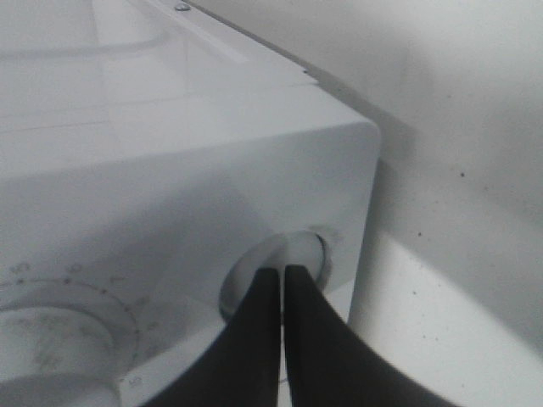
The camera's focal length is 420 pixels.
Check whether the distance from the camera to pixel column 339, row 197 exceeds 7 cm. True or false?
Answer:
true
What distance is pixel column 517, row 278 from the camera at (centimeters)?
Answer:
Pixel column 517, row 278 has a depth from the camera of 10.5 cm.
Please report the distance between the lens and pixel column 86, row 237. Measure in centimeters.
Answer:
The estimated depth of pixel column 86, row 237 from the camera is 8.6 cm.
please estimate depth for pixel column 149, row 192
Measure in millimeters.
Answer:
The depth of pixel column 149, row 192 is 88 mm.
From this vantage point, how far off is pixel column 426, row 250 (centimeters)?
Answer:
The distance between the lens and pixel column 426, row 250 is 13.1 cm.
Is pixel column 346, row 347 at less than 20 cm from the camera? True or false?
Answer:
true
